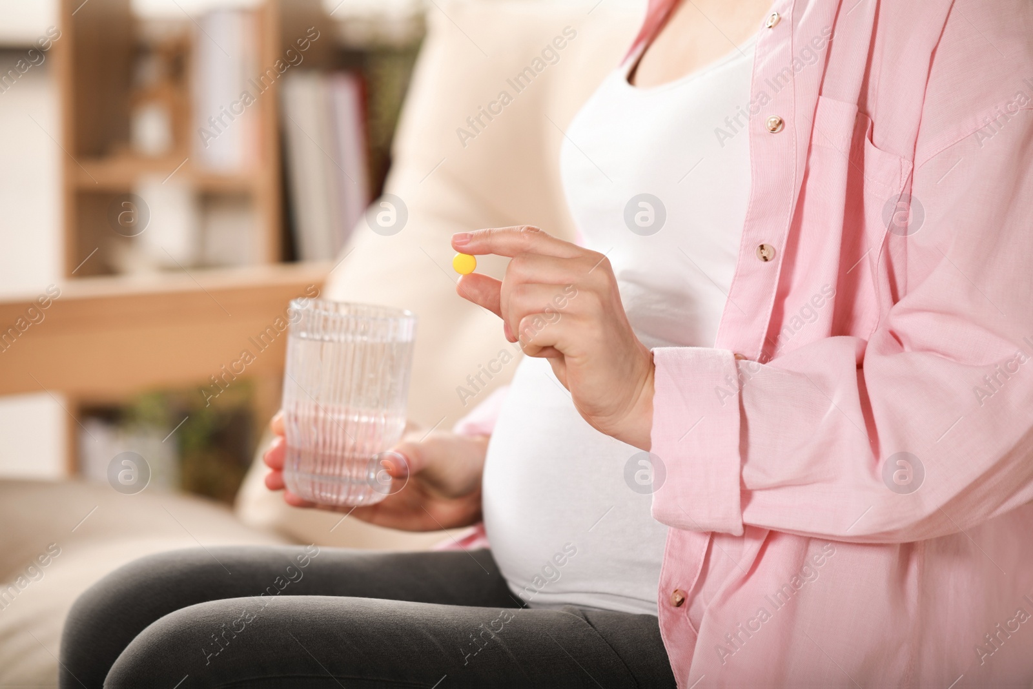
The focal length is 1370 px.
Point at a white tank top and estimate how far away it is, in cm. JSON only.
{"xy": [669, 298], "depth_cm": 86.5}
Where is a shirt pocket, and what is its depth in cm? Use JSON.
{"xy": [848, 208], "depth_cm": 79.0}
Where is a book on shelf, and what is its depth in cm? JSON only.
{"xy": [325, 159], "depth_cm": 172.9}
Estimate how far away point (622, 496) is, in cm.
84.0
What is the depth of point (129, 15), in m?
1.816
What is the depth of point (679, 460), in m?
0.744
